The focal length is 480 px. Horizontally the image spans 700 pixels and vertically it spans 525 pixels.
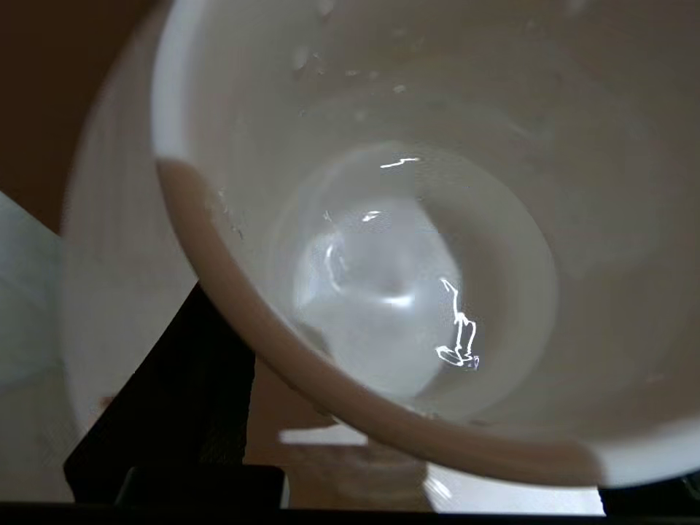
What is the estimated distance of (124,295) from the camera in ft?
0.772

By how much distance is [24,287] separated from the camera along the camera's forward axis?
237 mm

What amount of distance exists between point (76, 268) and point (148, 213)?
0.044m

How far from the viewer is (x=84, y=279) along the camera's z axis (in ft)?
0.781

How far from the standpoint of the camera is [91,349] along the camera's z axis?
8.81 inches

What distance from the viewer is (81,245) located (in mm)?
246

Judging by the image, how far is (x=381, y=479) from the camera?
0.663 ft

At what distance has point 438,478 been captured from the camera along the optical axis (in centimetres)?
19.8

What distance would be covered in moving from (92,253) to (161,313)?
1.99 inches

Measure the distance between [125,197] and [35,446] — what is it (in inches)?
4.98

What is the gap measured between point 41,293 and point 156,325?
61mm

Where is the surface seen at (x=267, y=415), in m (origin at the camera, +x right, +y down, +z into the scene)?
(-0.037, 0.068, 0.213)

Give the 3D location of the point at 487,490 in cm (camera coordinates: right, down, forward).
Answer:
(5.8, 9.6, 19.5)

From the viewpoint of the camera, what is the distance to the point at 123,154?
271mm
